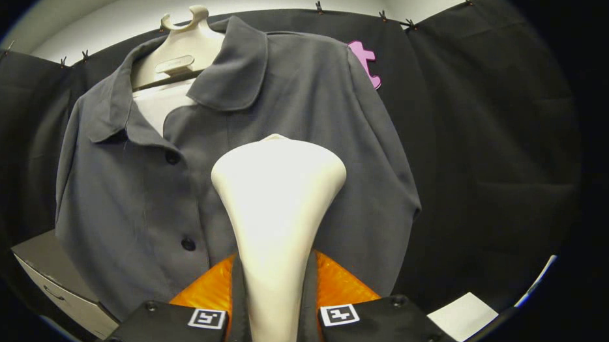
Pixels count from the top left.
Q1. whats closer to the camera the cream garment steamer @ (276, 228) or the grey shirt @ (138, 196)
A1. cream garment steamer

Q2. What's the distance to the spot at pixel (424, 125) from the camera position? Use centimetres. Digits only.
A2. 97.0

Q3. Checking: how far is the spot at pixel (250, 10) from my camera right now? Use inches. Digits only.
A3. 30.5

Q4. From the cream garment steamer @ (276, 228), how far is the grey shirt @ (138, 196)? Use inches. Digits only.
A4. 5.9

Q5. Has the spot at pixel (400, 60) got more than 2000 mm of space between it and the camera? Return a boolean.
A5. False

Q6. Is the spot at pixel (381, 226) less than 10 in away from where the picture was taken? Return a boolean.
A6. True

